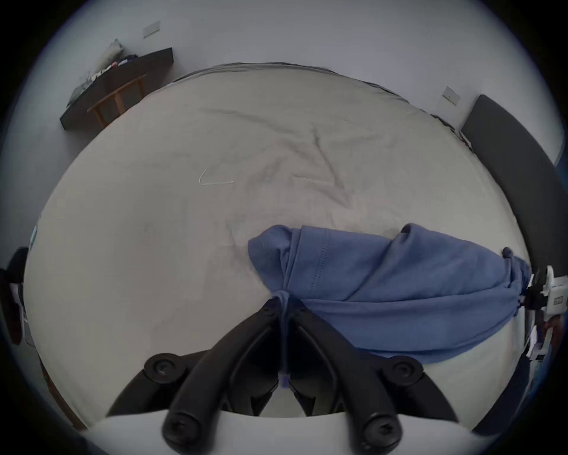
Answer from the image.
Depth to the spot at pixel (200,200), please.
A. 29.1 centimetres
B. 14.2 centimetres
B
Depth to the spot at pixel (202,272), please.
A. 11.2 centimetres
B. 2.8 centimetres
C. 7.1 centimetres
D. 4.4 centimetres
A
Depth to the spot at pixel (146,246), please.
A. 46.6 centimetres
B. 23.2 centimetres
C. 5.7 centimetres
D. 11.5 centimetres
D
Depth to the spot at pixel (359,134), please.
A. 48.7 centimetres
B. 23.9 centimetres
B
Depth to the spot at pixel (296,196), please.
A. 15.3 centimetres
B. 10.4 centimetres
A
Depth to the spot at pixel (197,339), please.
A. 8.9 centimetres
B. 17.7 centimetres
A
